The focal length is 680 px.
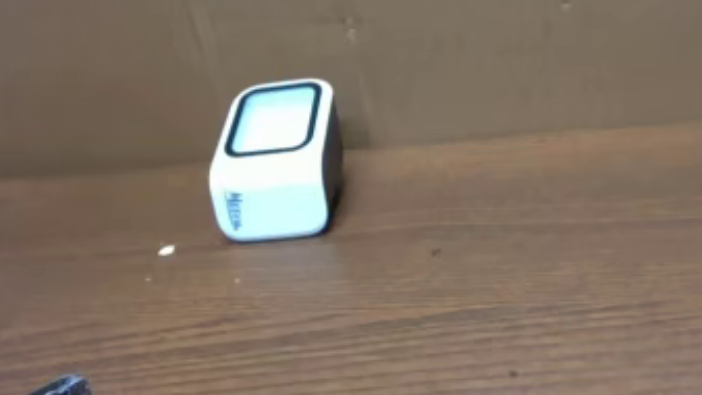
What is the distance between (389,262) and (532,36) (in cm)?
25.0

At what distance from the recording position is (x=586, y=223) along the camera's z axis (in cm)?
46.2

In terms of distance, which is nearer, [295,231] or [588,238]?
[588,238]

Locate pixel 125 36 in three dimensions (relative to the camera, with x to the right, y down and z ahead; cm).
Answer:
(-21.6, -15.7, 67.2)

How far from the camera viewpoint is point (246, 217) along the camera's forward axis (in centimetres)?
53.3

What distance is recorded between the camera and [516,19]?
22.45 inches

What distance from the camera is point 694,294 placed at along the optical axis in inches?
14.75

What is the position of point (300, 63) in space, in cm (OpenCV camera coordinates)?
(-4.6, -12.7, 64.0)

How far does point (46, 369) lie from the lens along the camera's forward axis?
0.45 m

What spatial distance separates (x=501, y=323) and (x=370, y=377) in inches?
3.23

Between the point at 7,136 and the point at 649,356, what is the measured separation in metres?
0.69

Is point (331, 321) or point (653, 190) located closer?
point (331, 321)

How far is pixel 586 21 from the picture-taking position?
556 millimetres

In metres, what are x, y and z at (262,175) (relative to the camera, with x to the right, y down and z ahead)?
(-0.064, -0.017, 0.515)

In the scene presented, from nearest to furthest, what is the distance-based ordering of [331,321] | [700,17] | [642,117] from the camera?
[331,321] → [700,17] → [642,117]

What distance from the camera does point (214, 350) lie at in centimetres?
43.0

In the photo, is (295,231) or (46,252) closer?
(295,231)

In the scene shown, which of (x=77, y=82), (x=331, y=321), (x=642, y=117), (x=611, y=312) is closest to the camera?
(x=611, y=312)

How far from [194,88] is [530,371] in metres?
0.46

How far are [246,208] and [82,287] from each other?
135 millimetres

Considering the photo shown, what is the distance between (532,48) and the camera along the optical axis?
22.76 inches

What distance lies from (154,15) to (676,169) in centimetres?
48.8

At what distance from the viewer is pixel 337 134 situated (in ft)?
1.87
